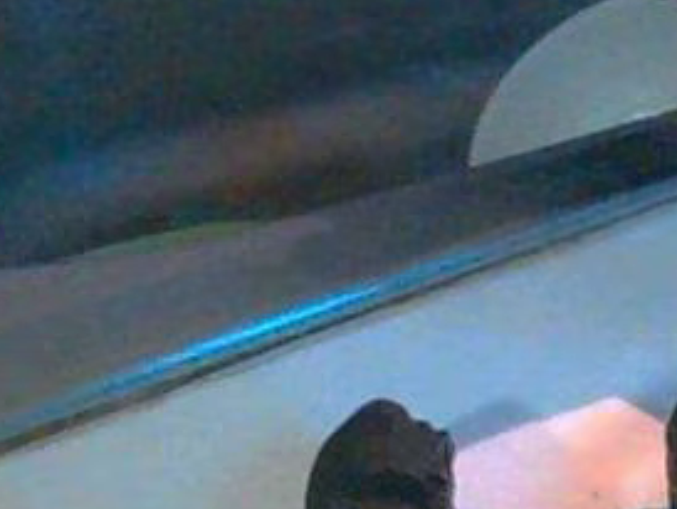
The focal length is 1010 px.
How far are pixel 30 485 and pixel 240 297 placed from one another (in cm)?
3.6

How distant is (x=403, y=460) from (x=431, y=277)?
0.060 m

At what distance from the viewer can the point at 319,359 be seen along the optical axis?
134mm

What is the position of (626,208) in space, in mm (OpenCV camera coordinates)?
(45, -7, 154)

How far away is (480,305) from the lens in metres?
0.141

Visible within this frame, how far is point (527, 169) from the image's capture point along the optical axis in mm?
162

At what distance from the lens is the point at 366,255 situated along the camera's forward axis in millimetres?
145

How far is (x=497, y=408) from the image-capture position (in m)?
0.126

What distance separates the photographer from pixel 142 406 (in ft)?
0.424

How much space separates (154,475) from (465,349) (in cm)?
4.3

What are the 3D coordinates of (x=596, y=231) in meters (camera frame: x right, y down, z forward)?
(0.040, -0.004, 0.152)

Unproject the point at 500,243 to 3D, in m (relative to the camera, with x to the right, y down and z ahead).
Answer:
(0.024, -0.001, 0.147)

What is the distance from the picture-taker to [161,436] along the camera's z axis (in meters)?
0.126

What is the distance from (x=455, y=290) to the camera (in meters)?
0.143

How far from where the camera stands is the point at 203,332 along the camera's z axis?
0.440 feet

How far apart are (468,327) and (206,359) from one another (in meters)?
0.035
